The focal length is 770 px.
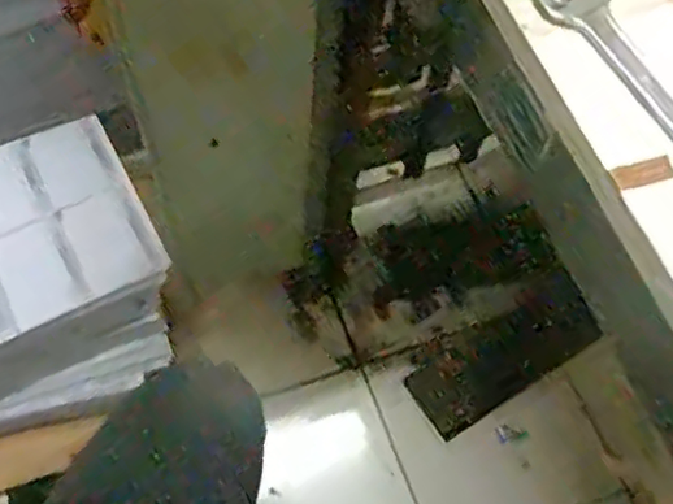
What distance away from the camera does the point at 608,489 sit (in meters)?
1.104

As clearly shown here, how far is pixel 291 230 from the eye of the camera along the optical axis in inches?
49.48

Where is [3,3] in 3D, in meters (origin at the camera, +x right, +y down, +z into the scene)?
(-0.438, -0.327, 0.970)

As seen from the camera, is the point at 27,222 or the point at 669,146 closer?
the point at 669,146

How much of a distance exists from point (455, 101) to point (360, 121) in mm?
150

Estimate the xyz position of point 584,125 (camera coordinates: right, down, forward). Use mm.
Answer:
(173, -89, 551)

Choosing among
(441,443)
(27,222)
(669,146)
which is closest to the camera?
(669,146)

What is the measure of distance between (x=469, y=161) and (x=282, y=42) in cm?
34.6

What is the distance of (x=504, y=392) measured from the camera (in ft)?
3.841

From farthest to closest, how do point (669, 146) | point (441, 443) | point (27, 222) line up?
point (441, 443) > point (27, 222) > point (669, 146)

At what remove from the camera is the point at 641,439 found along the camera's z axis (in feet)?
3.662

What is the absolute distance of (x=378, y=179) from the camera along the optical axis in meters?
1.251

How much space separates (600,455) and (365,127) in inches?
23.26

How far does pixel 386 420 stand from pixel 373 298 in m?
0.190

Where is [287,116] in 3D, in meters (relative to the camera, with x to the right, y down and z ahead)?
(-0.080, -0.219, 1.224)

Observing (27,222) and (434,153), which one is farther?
(434,153)

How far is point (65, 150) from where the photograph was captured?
3.402ft

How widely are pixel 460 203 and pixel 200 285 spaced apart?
440mm

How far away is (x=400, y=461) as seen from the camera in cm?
115.0

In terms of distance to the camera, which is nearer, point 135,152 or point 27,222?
point 27,222

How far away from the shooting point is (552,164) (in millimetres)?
1200

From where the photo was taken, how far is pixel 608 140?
0.540 meters

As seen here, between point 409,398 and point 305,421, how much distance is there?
0.534 feet
